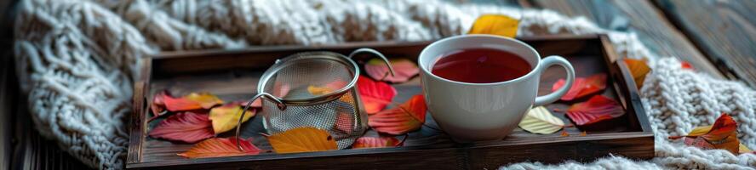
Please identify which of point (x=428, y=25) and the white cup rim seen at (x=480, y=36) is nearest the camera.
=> The white cup rim seen at (x=480, y=36).
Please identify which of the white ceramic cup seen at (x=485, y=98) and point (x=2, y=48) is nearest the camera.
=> The white ceramic cup seen at (x=485, y=98).
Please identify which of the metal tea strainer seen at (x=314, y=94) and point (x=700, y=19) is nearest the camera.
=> The metal tea strainer seen at (x=314, y=94).
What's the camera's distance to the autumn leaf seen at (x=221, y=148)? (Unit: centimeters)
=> 86.6 cm.
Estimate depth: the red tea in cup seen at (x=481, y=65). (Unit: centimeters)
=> 86.5 cm.
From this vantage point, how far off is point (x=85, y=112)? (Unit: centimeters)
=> 93.6 cm.
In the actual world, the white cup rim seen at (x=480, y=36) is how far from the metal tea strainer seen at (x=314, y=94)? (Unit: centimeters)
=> 13.7 cm.
